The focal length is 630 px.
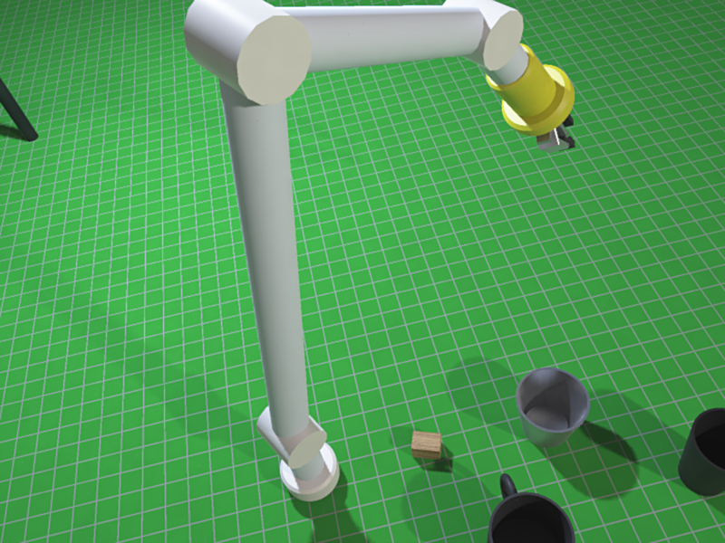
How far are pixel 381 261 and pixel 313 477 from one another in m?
0.392

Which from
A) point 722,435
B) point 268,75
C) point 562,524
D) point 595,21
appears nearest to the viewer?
point 268,75

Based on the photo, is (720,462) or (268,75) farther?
(720,462)

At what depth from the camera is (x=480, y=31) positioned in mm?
571

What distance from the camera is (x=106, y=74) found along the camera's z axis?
1.516 meters

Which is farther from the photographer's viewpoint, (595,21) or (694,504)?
(595,21)

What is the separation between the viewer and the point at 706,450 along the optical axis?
0.788 m

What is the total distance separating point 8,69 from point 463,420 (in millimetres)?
1445

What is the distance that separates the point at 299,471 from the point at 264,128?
1.619 ft

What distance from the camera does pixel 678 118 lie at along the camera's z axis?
1188 millimetres

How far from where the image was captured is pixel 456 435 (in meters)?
0.853

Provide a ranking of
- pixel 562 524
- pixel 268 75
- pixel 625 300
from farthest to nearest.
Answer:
pixel 625 300, pixel 562 524, pixel 268 75

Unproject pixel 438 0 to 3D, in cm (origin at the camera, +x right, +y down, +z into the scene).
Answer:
(18.6, -66.6, 154.7)

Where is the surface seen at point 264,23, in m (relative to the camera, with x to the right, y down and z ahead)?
(-0.058, -0.145, 0.369)

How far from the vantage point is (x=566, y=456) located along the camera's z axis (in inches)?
32.22

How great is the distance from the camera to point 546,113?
0.700m

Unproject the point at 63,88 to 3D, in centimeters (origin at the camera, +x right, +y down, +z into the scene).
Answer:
(-71.1, -43.7, 150.1)

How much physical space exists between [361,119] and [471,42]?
0.744 meters

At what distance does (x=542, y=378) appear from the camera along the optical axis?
2.703 feet

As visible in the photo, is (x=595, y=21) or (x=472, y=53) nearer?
(x=472, y=53)

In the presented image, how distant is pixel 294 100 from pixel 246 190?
3.121ft

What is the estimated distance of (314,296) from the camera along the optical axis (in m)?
1.028

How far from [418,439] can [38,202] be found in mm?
910
